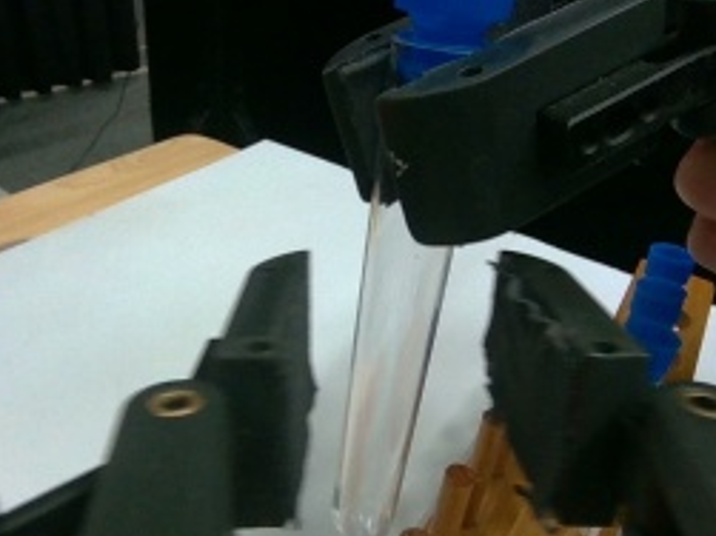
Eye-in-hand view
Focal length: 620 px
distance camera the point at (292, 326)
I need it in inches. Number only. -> 3.5
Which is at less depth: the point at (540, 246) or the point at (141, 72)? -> point at (540, 246)
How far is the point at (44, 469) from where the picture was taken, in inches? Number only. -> 10.4
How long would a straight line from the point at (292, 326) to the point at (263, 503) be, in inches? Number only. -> 1.0
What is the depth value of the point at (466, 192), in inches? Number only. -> 3.2
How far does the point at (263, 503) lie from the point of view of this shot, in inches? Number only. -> 3.2
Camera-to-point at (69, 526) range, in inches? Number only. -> 2.6
